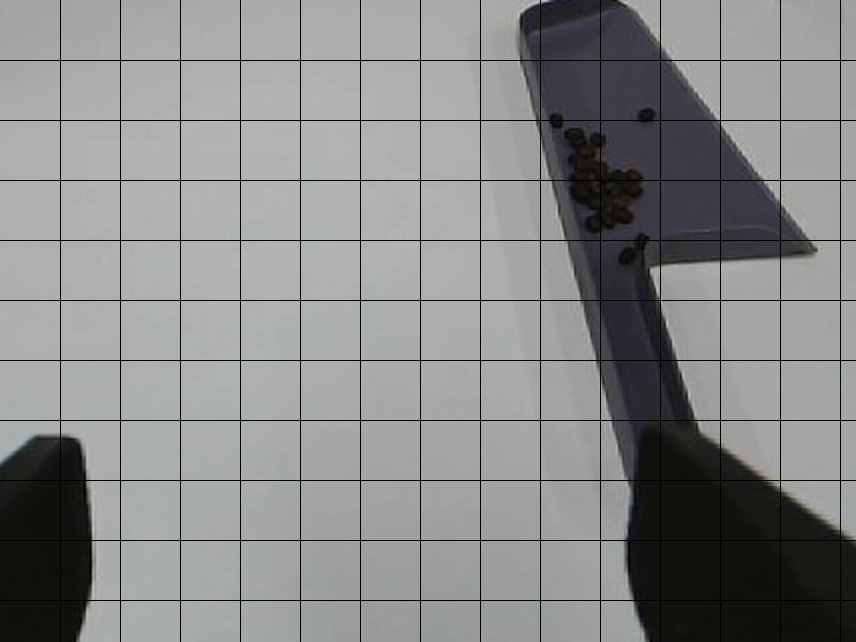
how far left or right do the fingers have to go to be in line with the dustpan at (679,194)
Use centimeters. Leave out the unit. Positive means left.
-17.3
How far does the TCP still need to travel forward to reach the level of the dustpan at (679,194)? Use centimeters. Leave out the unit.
38.1
